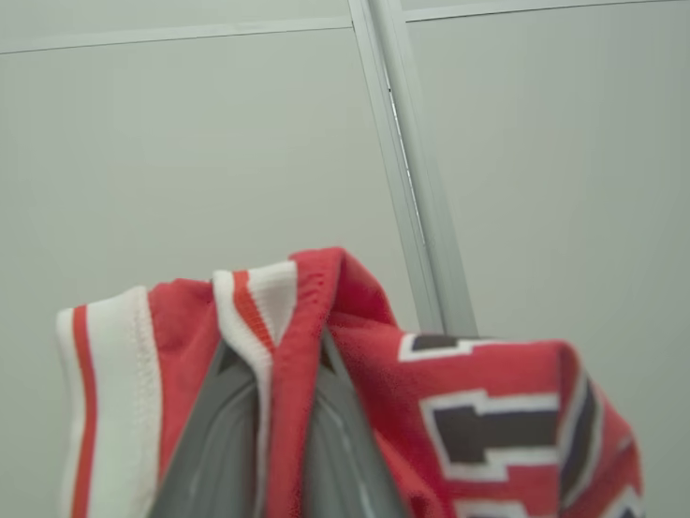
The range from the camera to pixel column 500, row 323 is 58.5 cm.
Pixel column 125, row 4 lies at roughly 58.3 cm from the camera.
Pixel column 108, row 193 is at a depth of 52.1 cm.
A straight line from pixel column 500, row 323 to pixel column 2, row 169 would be 63.0 cm long.
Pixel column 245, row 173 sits 56.6 cm from the camera.
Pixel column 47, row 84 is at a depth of 53.6 cm.
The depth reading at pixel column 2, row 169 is 49.8 cm.
